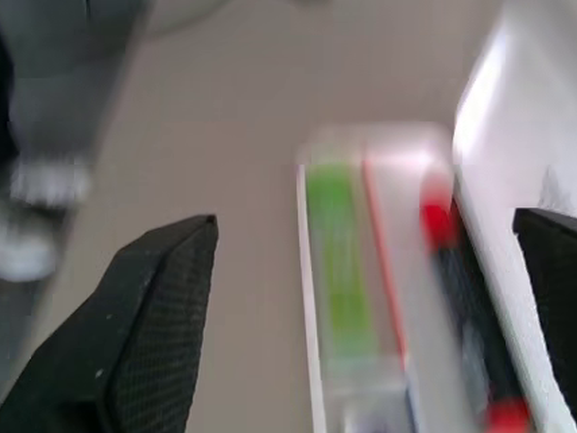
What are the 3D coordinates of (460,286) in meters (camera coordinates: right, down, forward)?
(0.079, 0.032, 0.239)

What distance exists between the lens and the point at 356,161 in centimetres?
29.7

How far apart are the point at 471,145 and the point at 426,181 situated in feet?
0.12

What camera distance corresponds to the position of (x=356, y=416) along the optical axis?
215mm

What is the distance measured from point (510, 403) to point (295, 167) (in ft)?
0.52

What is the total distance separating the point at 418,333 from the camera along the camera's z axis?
0.768 feet

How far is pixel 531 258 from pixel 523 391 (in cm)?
14.1

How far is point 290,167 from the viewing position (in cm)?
29.7

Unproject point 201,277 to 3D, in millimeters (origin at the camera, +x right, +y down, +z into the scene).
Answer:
(-15, 10, 95)

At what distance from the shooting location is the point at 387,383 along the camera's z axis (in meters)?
0.22

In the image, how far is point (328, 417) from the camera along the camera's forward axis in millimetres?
215

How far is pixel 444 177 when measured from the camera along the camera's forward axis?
28.9 cm

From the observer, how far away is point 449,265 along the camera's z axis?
24.8 cm

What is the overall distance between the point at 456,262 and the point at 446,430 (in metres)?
0.08

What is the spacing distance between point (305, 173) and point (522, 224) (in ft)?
0.65

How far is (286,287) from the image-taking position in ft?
0.83

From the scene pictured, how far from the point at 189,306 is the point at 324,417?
0.15 m

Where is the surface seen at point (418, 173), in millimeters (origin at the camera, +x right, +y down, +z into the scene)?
(73, -24, 292)
